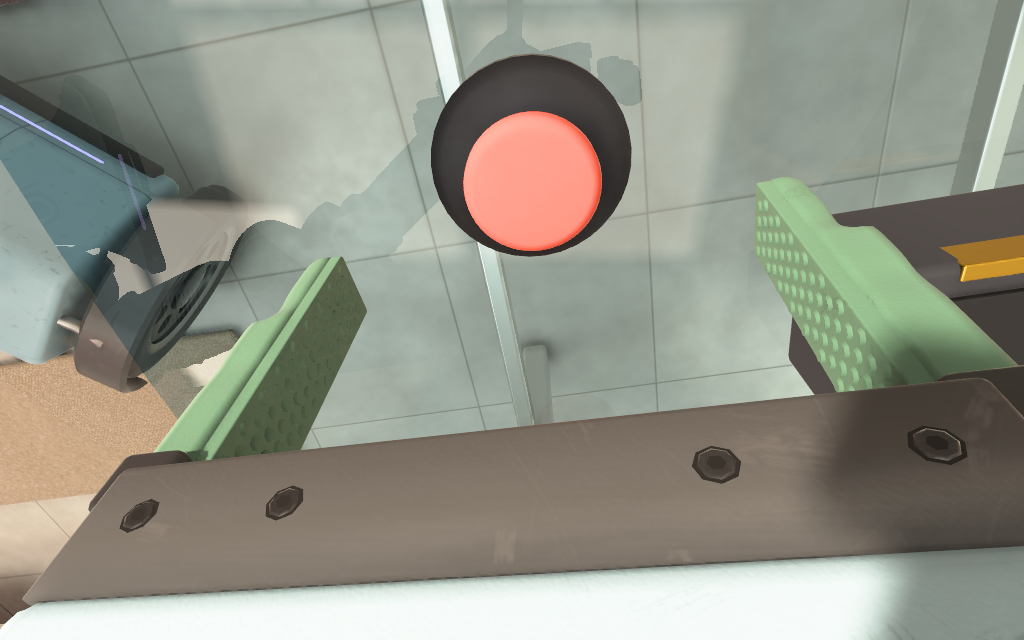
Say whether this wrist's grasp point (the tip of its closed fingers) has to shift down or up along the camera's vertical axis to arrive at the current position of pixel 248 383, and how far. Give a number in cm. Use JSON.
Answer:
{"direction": "down", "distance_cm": 3.2}

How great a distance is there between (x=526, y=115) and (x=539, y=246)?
0.049 metres

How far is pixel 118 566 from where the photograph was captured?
0.064 meters

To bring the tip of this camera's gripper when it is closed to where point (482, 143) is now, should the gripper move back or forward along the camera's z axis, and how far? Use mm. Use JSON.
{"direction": "forward", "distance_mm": 44}

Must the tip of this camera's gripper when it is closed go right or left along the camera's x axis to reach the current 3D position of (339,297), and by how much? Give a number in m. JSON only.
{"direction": "left", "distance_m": 0.055}

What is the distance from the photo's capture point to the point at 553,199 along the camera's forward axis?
0.205 metres

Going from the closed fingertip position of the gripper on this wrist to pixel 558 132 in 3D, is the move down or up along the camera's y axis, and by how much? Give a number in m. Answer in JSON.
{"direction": "up", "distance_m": 0.047}

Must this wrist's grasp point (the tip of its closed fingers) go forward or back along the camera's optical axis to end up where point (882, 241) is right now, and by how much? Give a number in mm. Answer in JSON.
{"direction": "back", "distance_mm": 48}

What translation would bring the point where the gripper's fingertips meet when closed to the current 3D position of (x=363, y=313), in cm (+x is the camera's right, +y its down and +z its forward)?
(-5.2, 1.7, 1.2)

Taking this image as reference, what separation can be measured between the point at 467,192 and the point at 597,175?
0.048m

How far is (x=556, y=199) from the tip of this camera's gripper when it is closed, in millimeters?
60

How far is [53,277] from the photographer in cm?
66.8

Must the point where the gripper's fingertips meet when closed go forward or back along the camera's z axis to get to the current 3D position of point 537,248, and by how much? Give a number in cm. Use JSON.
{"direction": "forward", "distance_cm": 6.5}

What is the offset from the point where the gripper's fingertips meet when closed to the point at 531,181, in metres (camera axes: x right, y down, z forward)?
(-0.001, -0.032, 0.050)

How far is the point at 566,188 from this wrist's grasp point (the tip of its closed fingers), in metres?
0.061

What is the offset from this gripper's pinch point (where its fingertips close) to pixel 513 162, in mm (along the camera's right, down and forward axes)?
(-8, -38, 46)

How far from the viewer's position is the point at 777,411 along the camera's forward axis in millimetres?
61

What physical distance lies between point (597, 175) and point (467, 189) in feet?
0.158

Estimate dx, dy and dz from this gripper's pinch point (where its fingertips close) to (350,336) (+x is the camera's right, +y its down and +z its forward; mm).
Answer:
(-53, 23, 1)

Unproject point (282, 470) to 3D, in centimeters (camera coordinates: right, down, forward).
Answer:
(-3.0, 2.0, 7.1)
